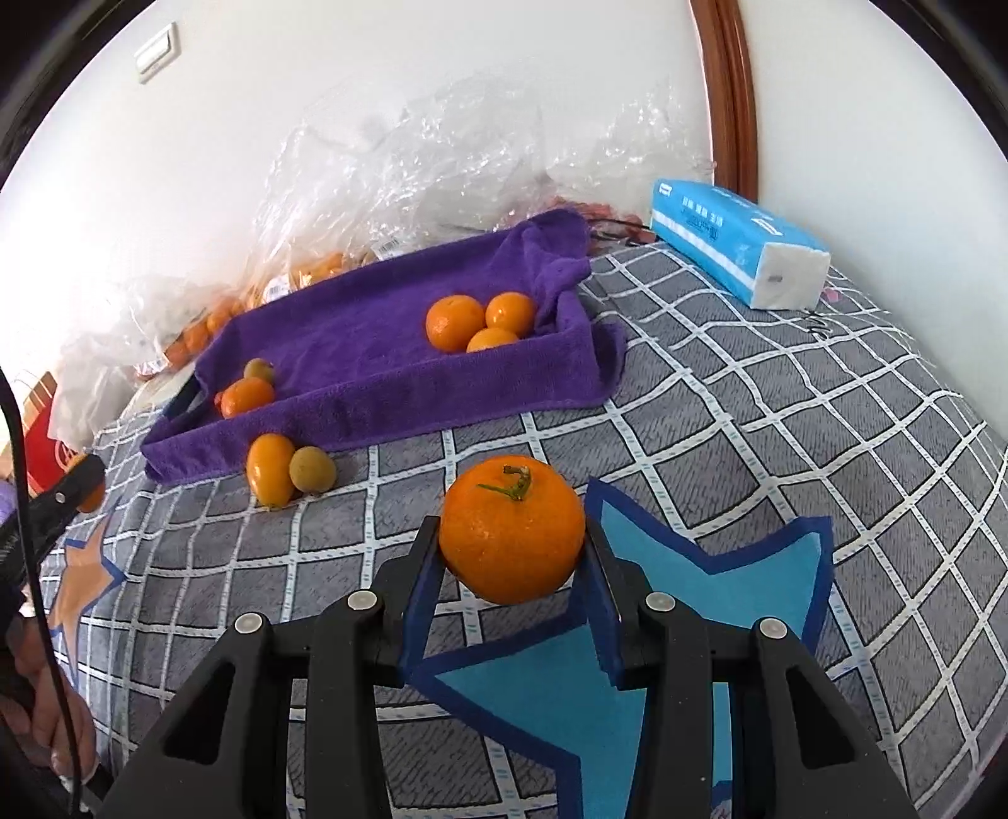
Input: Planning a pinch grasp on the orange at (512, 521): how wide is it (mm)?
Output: 41
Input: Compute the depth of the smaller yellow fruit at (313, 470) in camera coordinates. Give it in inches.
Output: 7.0
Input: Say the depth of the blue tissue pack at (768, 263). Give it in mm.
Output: 199
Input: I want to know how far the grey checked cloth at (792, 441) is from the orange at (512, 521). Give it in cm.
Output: 14.5
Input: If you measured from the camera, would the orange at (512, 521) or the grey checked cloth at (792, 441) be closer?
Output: orange
